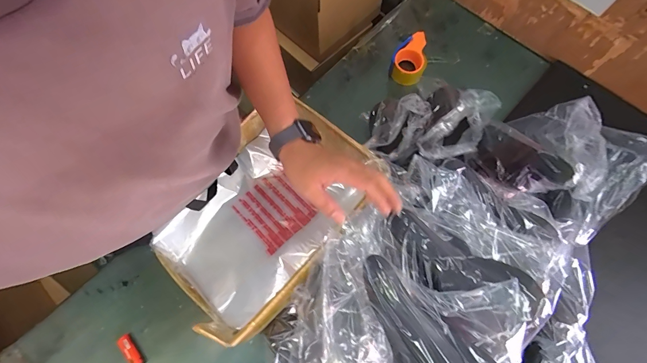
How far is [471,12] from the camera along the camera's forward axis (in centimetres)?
95.8

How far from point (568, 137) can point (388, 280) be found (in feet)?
1.53

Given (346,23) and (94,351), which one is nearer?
(94,351)

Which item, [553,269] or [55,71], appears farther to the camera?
[553,269]

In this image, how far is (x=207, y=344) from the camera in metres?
0.70

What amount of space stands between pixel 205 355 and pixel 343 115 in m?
0.66

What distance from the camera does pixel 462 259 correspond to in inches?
18.71

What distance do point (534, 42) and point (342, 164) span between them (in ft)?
2.63

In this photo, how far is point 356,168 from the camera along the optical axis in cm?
43.5

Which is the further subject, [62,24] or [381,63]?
[381,63]

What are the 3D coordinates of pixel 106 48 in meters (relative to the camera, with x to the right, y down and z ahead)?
(-0.139, -0.085, 0.206)

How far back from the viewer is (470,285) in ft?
1.55

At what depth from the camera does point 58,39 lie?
0.598 ft

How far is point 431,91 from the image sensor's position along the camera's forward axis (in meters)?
0.79

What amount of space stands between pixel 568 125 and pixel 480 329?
1.394 ft

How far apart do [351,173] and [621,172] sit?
528mm

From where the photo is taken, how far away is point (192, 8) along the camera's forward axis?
0.26 metres

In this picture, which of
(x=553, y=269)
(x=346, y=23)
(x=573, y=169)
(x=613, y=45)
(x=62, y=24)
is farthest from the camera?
(x=346, y=23)

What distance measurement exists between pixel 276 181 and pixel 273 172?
0.02 metres

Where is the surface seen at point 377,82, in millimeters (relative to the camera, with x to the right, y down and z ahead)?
(153, -282, 919)

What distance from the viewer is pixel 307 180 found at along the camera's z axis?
17.44 inches

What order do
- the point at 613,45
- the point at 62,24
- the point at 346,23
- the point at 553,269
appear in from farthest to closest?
1. the point at 346,23
2. the point at 613,45
3. the point at 553,269
4. the point at 62,24

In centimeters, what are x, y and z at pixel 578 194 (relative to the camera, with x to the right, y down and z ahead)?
(39.2, 2.0, 49.6)
